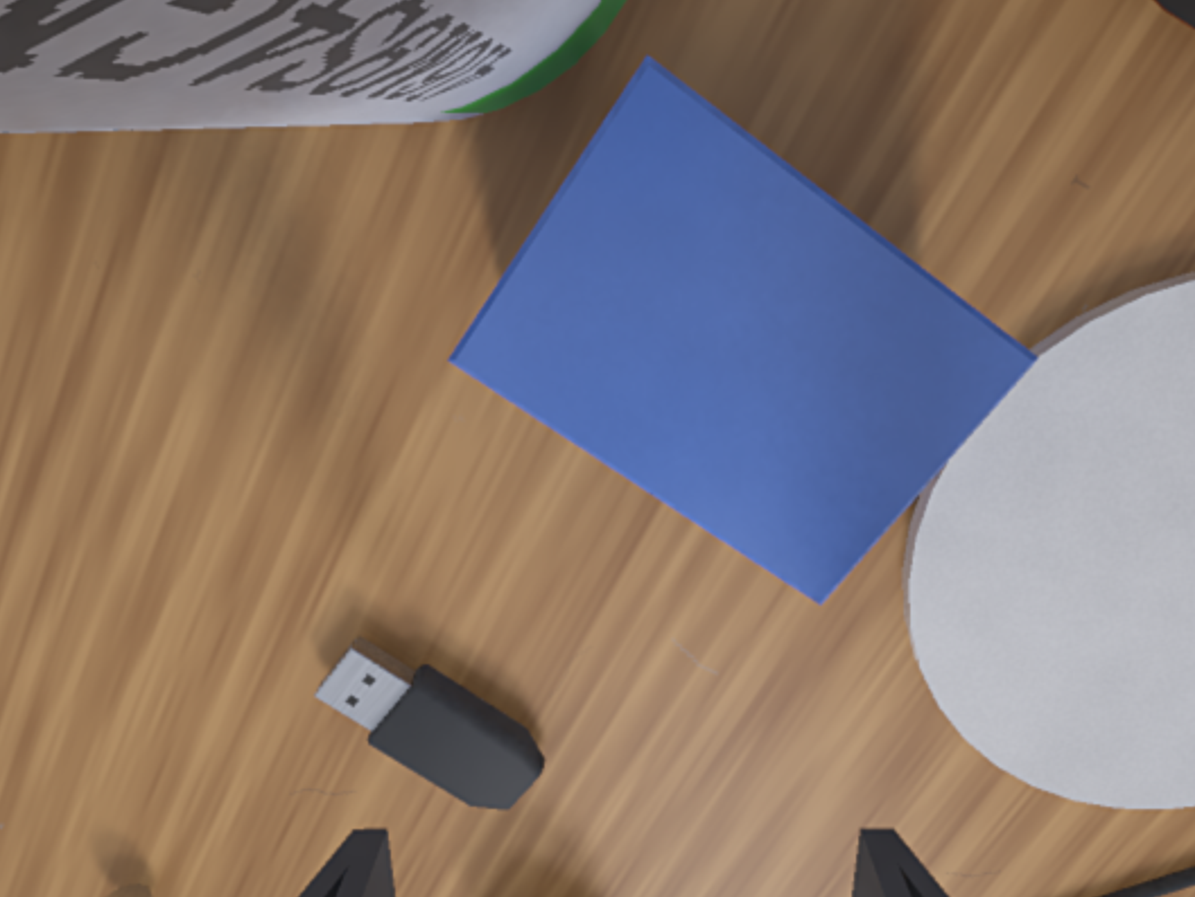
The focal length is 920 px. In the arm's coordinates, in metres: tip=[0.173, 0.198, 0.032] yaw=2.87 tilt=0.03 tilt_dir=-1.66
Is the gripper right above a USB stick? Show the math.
USB stick: at (434, 726)
Going straight down, the gripper lands at: (625, 695)
Error right in the image: about -0.032 m
Error up in the image: about -0.001 m
Image right, in the arm's axes = (cos(yaw), sin(yaw)) = (cos(2.87), sin(2.87)) = (-0.963, 0.268)
Image up, in the arm's axes = (-sin(yaw), cos(yaw)) = (-0.268, -0.963)
Move = error right * image right + error up * image up = -0.032 * (-0.963, 0.268) + (-0.001) * (-0.268, -0.963) = (0.031, -0.008) m
Target = tip + move = (0.173, 0.198) + (0.031, -0.008) = (0.204, 0.190) m
Distance to move = sqrt(0.031^2 + (-0.008)^2) = 0.032 m
Lined up (within 0.02 m)? 0.032 >= 0.02, so no
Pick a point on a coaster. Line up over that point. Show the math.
Coaster: at (1155, 547)
Going straight down, the gripper lands at: (625, 695)
Error right in the image: about 0.087 m
Error up in the image: about 0.031 m
Image right, in the arm's axes = (cos(yaw), sin(yaw)) = (cos(2.87), sin(2.87)) = (-0.963, 0.268)
Image up, in the arm's axes = (-sin(yaw), cos(yaw)) = (-0.268, -0.963)
Move = error right * image right + error up * image up = 0.087 * (-0.963, 0.268) + 0.031 * (-0.268, -0.963) = (-0.092, -0.007) m
Target = tip + move = (0.173, 0.198) + (-0.092, -0.007) = (0.081, 0.191) m
Distance to move = sqrt((-0.092)^2 + (-0.007)^2) = 0.092 m
Lined up before moving (within 0.02 m)? 0.092 >= 0.02, so no
